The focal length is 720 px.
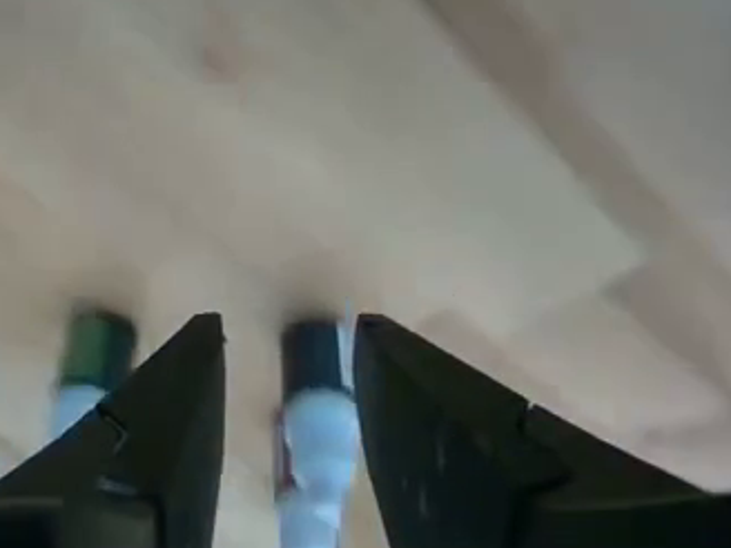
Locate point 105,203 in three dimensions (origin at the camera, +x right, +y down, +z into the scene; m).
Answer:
(-0.058, -0.016, 0.155)

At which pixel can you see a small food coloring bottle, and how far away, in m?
(315, 417), 0.170 m

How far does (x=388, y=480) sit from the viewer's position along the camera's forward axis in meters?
0.100

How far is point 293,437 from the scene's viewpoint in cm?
17.2

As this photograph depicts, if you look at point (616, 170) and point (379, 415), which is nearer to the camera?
point (379, 415)

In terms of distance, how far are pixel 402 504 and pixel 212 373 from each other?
0.030 m

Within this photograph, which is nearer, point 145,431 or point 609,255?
point 145,431

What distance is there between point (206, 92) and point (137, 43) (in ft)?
0.054

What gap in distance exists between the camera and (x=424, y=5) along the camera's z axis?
0.432 ft

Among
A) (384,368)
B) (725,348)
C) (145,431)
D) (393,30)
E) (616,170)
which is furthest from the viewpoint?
(725,348)

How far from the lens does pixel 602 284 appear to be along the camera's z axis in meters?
0.190

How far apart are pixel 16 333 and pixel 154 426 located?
0.134 meters

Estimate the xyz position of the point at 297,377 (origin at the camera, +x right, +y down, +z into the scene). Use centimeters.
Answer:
(-1.7, 2.5, 17.9)

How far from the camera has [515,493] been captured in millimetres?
67

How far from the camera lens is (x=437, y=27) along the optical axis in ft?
0.443

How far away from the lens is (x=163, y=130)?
0.470 ft

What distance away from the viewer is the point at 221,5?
126 millimetres

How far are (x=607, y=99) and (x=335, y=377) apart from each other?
0.278 ft
